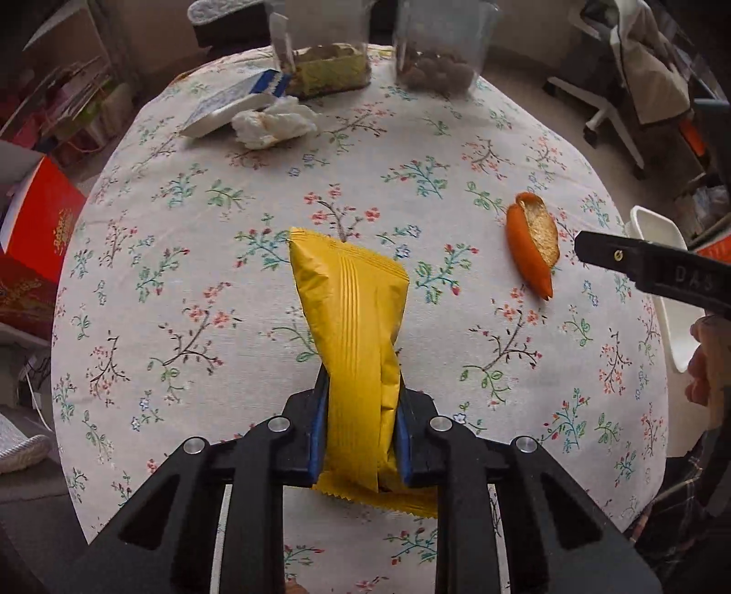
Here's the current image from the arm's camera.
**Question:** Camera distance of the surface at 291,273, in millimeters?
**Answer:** The depth is 160 millimeters.

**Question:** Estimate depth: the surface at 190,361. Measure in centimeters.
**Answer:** The surface at 190,361 sits about 14.0 centimeters away.

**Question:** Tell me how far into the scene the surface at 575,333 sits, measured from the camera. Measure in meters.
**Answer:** Roughly 0.156 meters.

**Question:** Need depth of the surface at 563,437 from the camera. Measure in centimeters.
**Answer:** The camera is 13.3 centimeters from the surface at 563,437.

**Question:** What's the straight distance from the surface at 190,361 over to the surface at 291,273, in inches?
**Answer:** It comes to 3.2 inches.

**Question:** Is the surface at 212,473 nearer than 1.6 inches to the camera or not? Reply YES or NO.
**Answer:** NO

